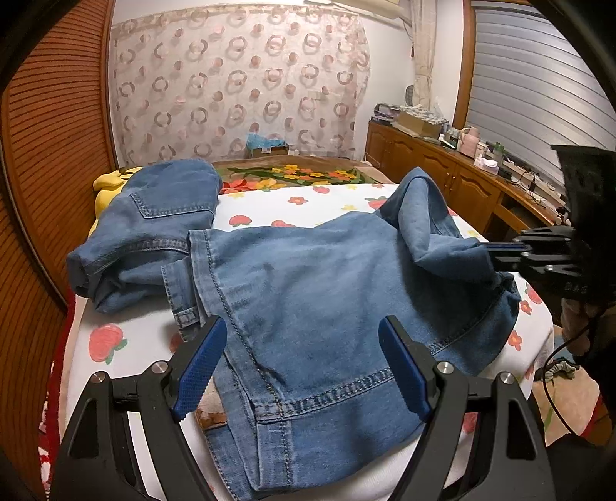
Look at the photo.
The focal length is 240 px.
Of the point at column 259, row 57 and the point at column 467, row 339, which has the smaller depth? the point at column 467, row 339
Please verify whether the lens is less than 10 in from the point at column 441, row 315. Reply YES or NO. YES
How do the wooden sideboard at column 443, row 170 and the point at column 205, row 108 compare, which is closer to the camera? the wooden sideboard at column 443, row 170
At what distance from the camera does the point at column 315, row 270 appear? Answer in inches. 8.1 in
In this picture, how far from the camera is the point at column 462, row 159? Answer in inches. 46.5 in
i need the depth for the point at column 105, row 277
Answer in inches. 7.0 in
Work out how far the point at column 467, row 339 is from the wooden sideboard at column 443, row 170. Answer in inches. 61.0 in
